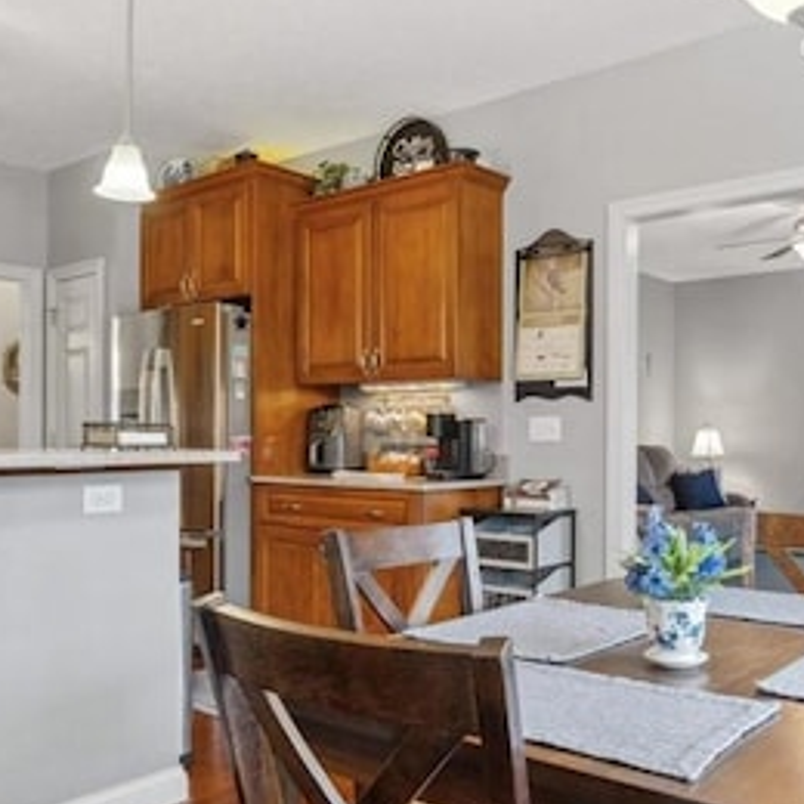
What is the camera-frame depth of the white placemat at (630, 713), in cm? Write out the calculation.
Opposite edges: (514, 673), (774, 717)
True span across the line of sight ≈ 33.1 cm
Span in the image = √((774 - 514)² + (717 - 673)²) = 264 px
Focal length ≈ 910 px
Depth = focal length · true span / span in the image = 910 · 33.1 / 264 = 114.1 cm
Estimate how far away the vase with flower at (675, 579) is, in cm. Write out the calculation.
Opposite edges: (704, 521), (654, 666)
True span across the line of sight ≈ 24.1 cm
Span in the image = √((704 - 654)² + (666 - 521)²) = 153 px
Depth = focal length · true span / span in the image = 910 · 24.1 / 153 = 143.3 cm
